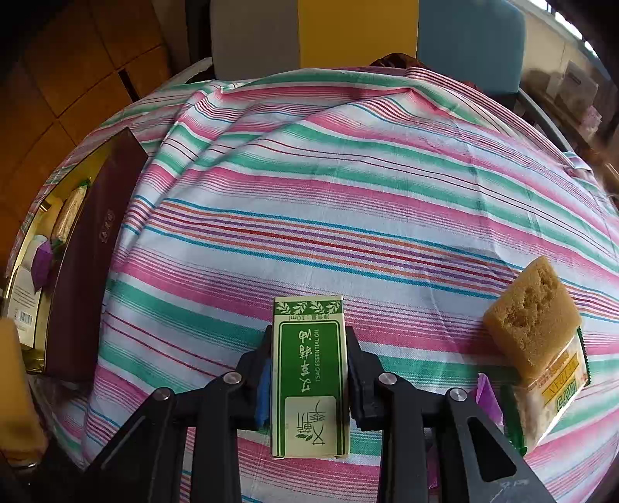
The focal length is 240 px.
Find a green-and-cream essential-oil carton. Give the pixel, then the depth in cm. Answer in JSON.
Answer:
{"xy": [308, 372], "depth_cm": 9.1}

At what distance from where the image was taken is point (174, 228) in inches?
6.34

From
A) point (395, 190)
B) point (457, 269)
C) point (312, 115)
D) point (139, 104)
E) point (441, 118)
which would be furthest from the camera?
point (139, 104)

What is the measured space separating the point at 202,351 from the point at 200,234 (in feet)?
0.274

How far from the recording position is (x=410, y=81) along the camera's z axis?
197 millimetres

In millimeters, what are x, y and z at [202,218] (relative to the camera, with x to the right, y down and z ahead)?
(-81, -41, 168)

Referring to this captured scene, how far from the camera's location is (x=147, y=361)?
0.401 ft

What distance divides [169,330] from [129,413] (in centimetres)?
7.2

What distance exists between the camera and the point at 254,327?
13.2cm

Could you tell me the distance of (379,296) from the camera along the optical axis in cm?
13.6

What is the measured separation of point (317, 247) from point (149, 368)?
0.138 metres

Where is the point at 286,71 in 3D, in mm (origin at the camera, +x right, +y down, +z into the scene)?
(-77, -710, 622)

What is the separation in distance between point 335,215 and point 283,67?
827 mm

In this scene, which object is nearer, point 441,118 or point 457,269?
point 457,269

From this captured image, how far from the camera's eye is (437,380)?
0.364 feet

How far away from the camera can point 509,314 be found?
0.100m

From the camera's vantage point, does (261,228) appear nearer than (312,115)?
Yes

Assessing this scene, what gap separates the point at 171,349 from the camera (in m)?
0.127
